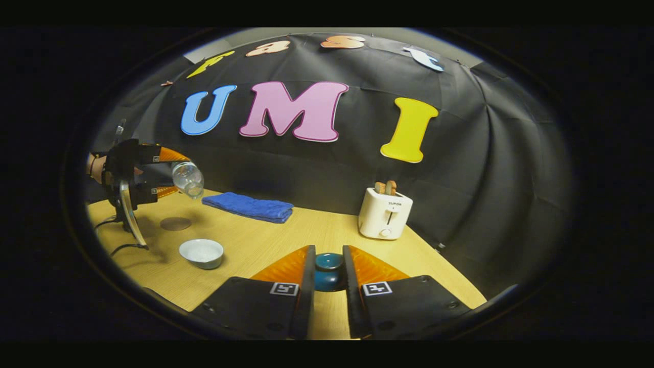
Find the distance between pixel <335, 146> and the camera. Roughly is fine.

496 mm

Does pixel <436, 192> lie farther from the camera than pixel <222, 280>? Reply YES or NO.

YES

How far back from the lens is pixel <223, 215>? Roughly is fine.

392 mm

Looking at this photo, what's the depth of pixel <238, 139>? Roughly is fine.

482 mm

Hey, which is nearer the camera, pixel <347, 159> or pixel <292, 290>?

pixel <292, 290>

